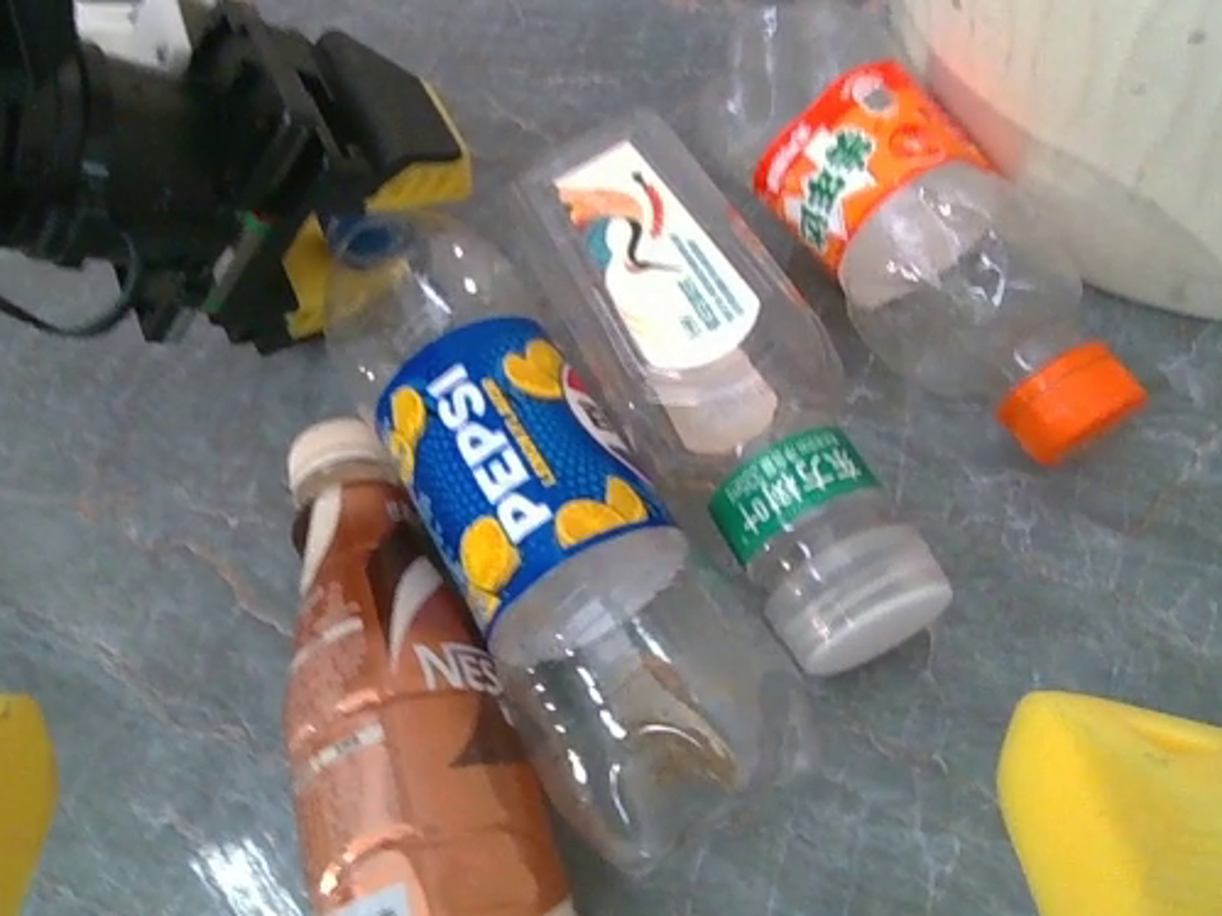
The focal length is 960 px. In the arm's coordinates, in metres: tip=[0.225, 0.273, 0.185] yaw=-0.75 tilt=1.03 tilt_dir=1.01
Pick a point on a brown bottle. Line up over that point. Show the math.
Brown bottle: at (393, 765)
Going straight down, the gripper lands at: (725, 872)
Gap right in the image ~ -0.064 m
Gap up in the image ~ 0.019 m
Image right, in the arm's axes = (cos(yaw), sin(yaw)) = (cos(-0.75), sin(-0.75)) = (0.732, -0.682)
Image up, in the arm's axes = (-sin(yaw), cos(yaw)) = (0.682, 0.732)
Move = gap right * image right + gap up * image up = -0.064 * (0.732, -0.682) + 0.019 * (0.682, 0.732) = (-0.034, 0.058) m
Target = tip + move = (0.225, 0.273) + (-0.034, 0.058) = (0.191, 0.331) m
Distance to move = sqrt((-0.034)**2 + 0.058**2) = 0.067 m
Lined up before moving (within 0.02 m)? 0.067 >= 0.02, so no
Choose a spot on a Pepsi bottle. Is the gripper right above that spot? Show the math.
Pepsi bottle: at (515, 478)
Going straight down, the gripper lands at: (725, 872)
Gap right in the image ~ -0.036 m
Gap up in the image ~ 0.084 m
Image right, in the arm's axes = (cos(yaw), sin(yaw)) = (cos(-0.75), sin(-0.75)) = (0.732, -0.682)
Image up, in the arm's axes = (-sin(yaw), cos(yaw)) = (0.682, 0.732)
Move = gap right * image right + gap up * image up = -0.036 * (0.732, -0.682) + 0.084 * (0.682, 0.732) = (0.031, 0.086) m
Target = tip + move = (0.225, 0.273) + (0.031, 0.086) = (0.256, 0.359) m
Distance to move = sqrt(0.031**2 + 0.086**2) = 0.091 m
Lined up (within 0.02 m)? 0.091 >= 0.02, so no
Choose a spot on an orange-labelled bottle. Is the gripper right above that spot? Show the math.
Orange-labelled bottle: at (873, 192)
Going straight down, the gripper lands at: (725, 872)
Gap right in the image ~ 0.062 m
Gap up in the image ~ 0.152 m
Image right, in the arm's axes = (cos(yaw), sin(yaw)) = (cos(-0.75), sin(-0.75)) = (0.732, -0.682)
Image up, in the arm's axes = (-sin(yaw), cos(yaw)) = (0.682, 0.732)
Move = gap right * image right + gap up * image up = 0.062 * (0.732, -0.682) + 0.152 * (0.682, 0.732) = (0.149, 0.069) m
Target = tip + move = (0.225, 0.273) + (0.149, 0.069) = (0.374, 0.342) m
Distance to move = sqrt(0.149**2 + 0.069**2) = 0.164 m
Lined up (within 0.02 m)? 0.164 >= 0.02, so no
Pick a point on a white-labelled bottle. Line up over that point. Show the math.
White-labelled bottle: at (672, 302)
Going straight down, the gripper lands at: (725, 872)
Gap right in the image ~ 0.007 m (as if seen from straight overhead; perspective puts the point's pixel left of the landing spot)
Gap up in the image ~ 0.127 m
Image right, in the arm's axes = (cos(yaw), sin(yaw)) = (cos(-0.75), sin(-0.75)) = (0.732, -0.682)
Image up, in the arm's axes = (-sin(yaw), cos(yaw)) = (0.682, 0.732)
Move = gap right * image right + gap up * image up = 0.007 * (0.732, -0.682) + 0.127 * (0.682, 0.732) = (0.092, 0.088) m
Target = tip + move = (0.225, 0.273) + (0.092, 0.088) = (0.317, 0.361) m
Distance to move = sqrt(0.092**2 + 0.088**2) = 0.127 m
Lined up before moving (within 0.02 m)? 0.127 >= 0.02, so no
